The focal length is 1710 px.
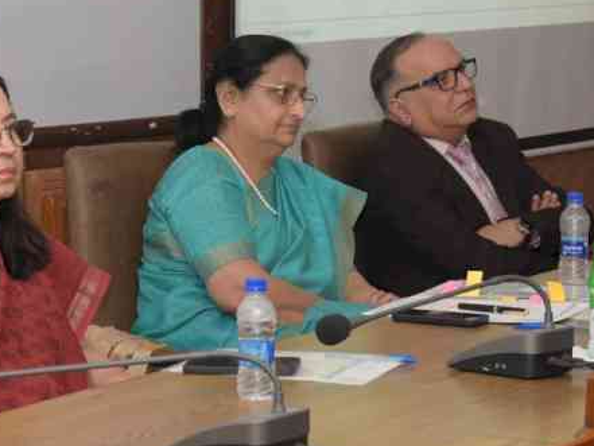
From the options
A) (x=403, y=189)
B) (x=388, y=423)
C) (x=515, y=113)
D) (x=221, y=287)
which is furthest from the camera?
(x=515, y=113)

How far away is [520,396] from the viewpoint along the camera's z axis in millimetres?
2467

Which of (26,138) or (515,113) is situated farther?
(515,113)

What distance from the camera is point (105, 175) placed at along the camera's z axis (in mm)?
3491

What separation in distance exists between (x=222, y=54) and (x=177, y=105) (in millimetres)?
486

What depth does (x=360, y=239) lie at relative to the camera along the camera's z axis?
4.29m

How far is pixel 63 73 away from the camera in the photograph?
3.87m

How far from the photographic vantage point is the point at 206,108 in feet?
12.4

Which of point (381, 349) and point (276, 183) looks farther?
point (276, 183)

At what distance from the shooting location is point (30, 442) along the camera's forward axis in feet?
7.16

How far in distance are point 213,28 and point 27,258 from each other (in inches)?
58.1

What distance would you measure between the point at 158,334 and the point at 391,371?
106 cm

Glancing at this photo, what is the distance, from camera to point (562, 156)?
5.97 meters

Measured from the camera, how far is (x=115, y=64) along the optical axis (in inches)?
158

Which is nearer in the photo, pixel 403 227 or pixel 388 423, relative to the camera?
pixel 388 423

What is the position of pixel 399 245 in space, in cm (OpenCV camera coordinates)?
(25, 6, 423)

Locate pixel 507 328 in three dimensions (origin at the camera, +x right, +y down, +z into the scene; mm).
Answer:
(371, 186, 3019)

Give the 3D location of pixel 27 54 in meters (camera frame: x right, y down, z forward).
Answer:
(-0.60, -0.37, 3.77)

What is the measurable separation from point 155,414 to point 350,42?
253cm

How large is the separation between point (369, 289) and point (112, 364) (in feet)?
6.29

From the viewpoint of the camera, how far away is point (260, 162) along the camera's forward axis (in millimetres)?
3750

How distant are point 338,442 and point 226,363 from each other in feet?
1.68

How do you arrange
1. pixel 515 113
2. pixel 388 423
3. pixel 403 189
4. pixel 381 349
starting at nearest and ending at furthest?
1. pixel 388 423
2. pixel 381 349
3. pixel 403 189
4. pixel 515 113
